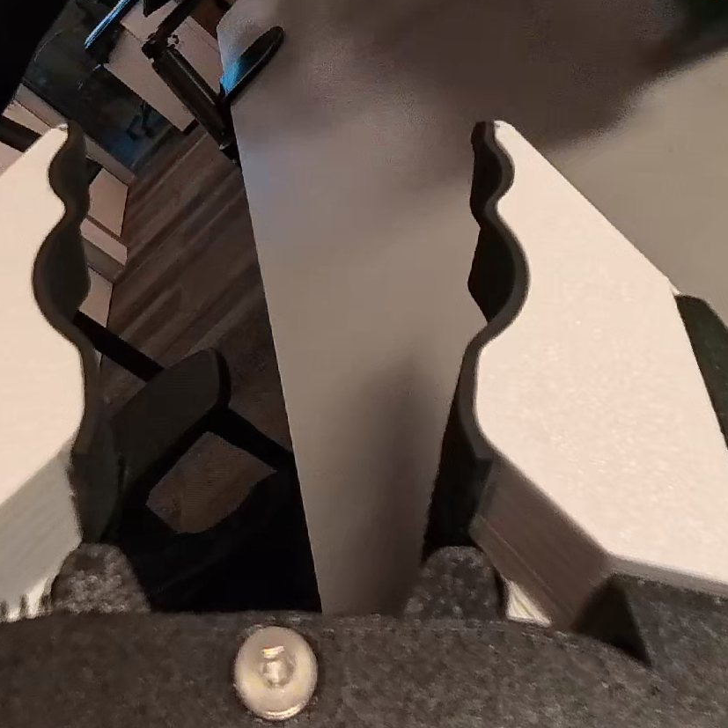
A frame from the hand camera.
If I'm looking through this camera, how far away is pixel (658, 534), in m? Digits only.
0.074

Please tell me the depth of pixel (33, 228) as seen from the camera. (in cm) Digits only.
9.2

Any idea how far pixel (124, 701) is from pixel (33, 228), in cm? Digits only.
6.3

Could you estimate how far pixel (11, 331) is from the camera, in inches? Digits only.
3.1

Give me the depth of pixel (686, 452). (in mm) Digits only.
80

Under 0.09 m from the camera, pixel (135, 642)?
Yes.

